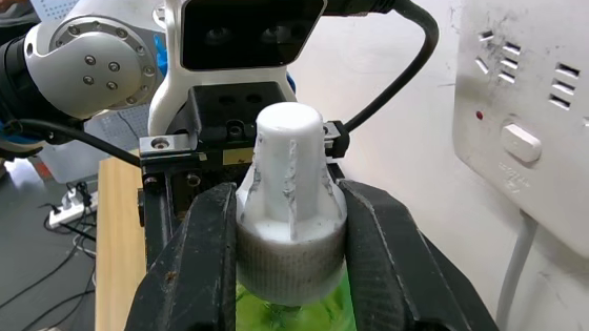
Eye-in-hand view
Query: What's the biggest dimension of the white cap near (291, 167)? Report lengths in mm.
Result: 45 mm.
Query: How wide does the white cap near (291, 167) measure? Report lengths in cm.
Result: 2.4 cm.
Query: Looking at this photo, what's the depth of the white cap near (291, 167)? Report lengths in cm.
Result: 8.1 cm.
